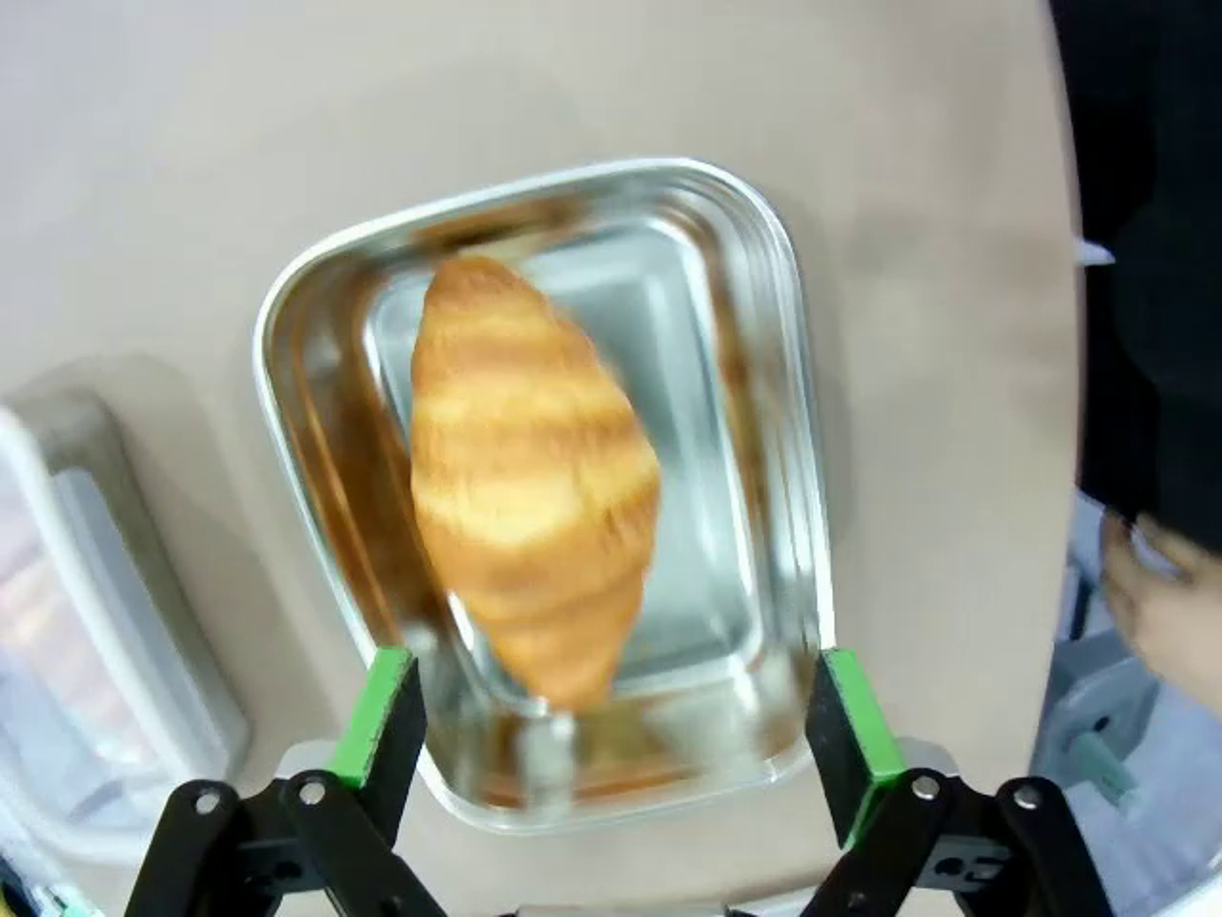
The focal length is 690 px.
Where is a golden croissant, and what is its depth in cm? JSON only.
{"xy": [531, 497], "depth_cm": 16.8}
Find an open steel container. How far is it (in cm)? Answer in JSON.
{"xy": [764, 287], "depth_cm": 15.7}
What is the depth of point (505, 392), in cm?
16.6
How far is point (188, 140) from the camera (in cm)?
17.4
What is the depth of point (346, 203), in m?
0.19
